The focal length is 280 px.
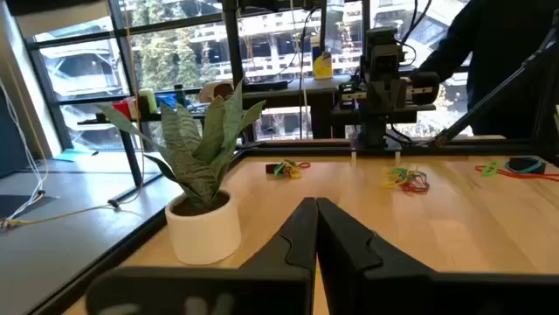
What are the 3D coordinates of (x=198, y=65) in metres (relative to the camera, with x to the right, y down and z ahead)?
(-0.999, -1.141, 3.379)

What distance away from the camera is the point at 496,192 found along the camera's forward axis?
1.610 ft

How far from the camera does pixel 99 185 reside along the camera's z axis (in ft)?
10.681

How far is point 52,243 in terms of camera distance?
7.087 ft

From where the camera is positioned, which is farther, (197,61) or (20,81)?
(20,81)

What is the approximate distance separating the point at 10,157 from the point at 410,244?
4.874 m

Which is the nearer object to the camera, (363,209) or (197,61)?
(363,209)

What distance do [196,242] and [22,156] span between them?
475.7 cm

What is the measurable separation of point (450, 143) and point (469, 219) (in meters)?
0.342

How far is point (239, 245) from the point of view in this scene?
41.8 centimetres

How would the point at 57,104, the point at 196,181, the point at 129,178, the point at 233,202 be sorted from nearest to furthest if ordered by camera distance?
the point at 196,181, the point at 233,202, the point at 129,178, the point at 57,104

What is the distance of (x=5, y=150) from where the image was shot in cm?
353.7

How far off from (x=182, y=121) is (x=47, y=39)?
15.979 feet

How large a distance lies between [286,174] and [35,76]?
5.084 m

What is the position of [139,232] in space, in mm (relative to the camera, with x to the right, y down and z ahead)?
(-228, 115, 450)

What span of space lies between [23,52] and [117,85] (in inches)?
54.75

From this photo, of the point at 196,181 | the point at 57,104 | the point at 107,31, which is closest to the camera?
the point at 196,181

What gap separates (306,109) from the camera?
3.693 ft

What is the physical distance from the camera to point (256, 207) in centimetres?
52.5

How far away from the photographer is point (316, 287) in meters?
0.326

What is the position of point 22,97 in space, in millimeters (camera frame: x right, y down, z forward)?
(-3552, -859, 3826)

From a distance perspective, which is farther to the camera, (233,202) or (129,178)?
(129,178)

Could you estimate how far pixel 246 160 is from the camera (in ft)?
2.594
